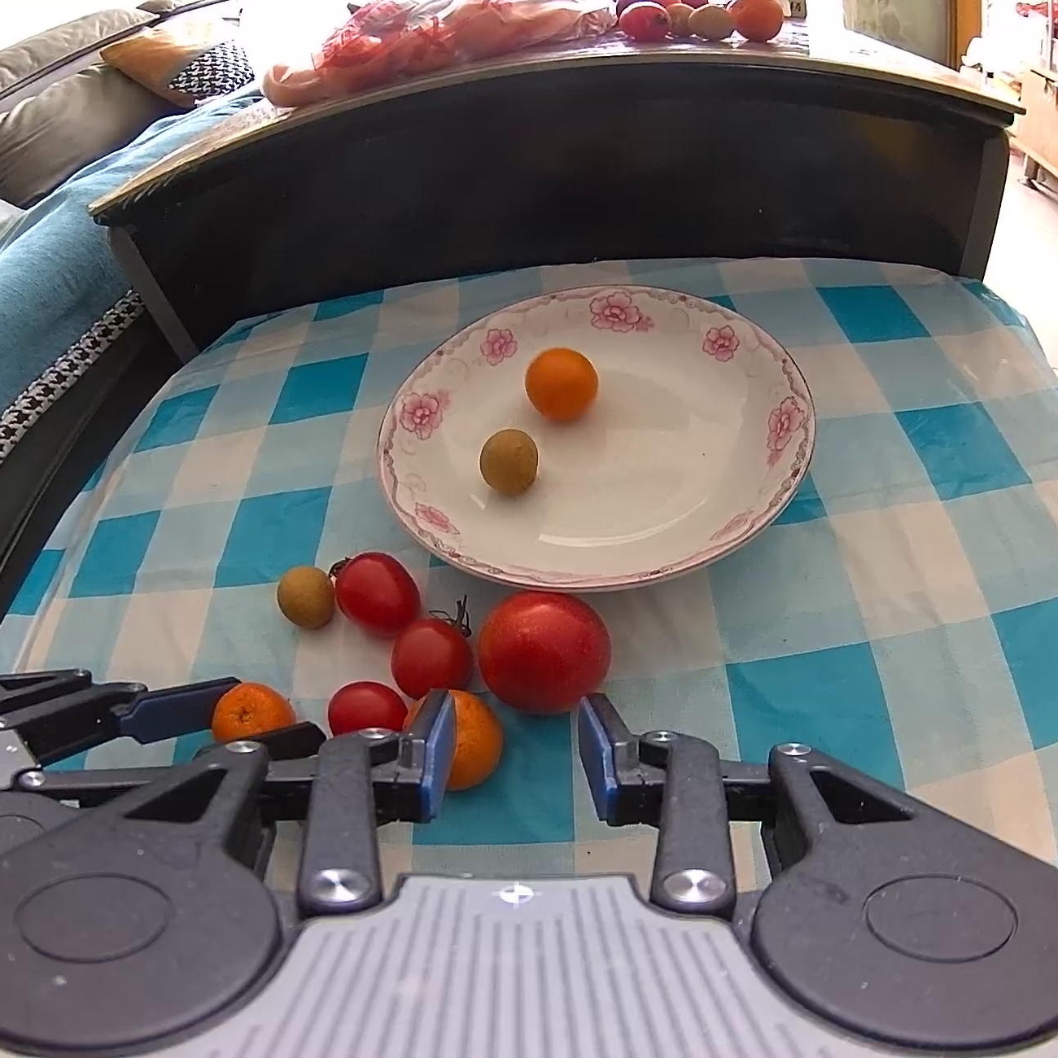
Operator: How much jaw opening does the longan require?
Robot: approximately 2.4 cm
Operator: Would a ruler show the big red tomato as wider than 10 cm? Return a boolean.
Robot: false
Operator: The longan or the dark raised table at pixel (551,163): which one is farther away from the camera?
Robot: the dark raised table
